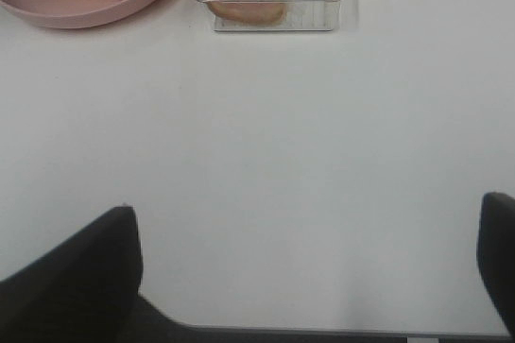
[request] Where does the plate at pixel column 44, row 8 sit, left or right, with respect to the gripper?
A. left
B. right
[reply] A. left
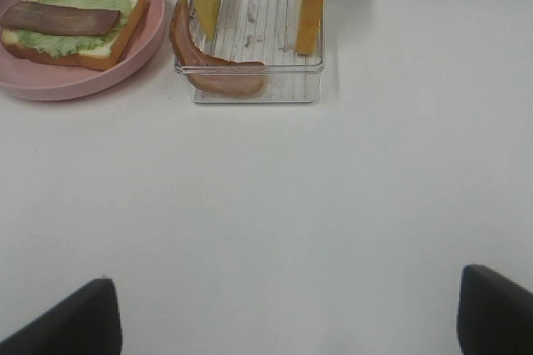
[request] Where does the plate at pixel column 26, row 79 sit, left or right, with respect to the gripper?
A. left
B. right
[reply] A. left
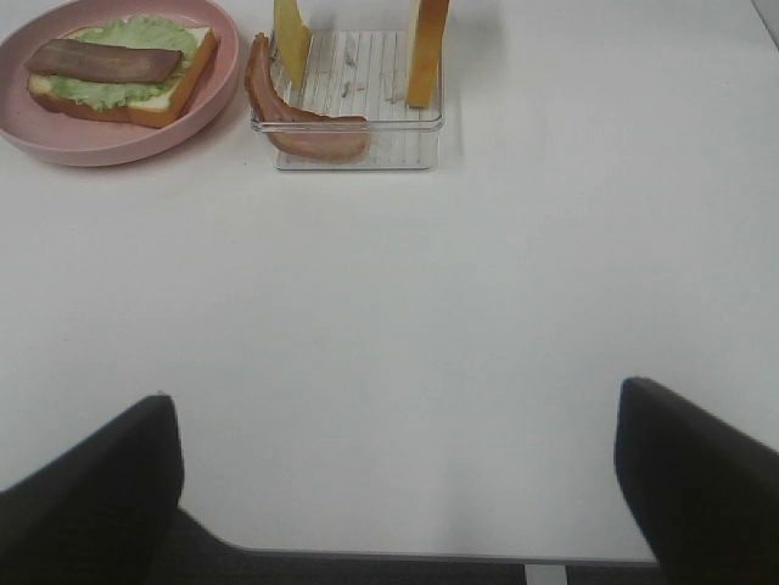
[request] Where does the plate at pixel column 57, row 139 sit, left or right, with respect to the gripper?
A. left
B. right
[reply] A. left
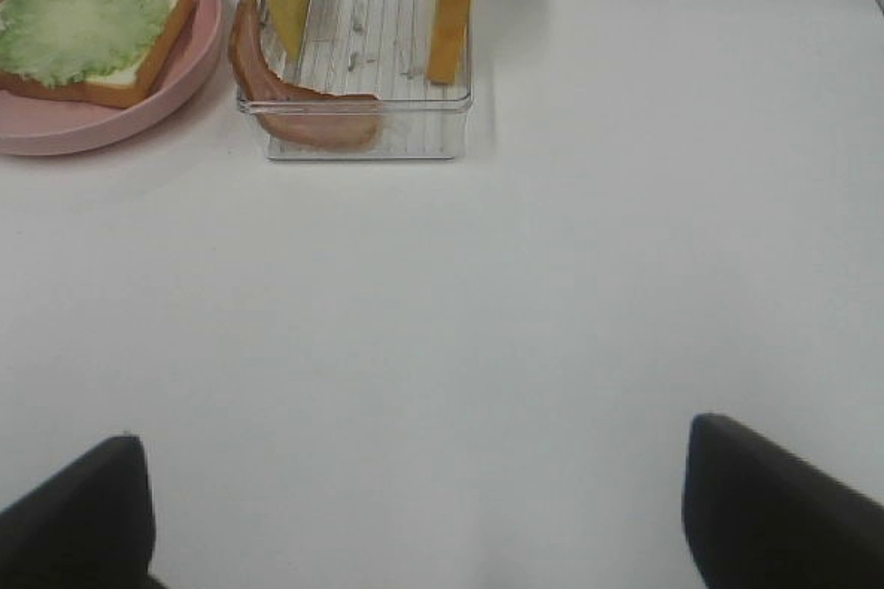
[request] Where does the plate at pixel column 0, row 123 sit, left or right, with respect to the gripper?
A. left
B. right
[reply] A. left
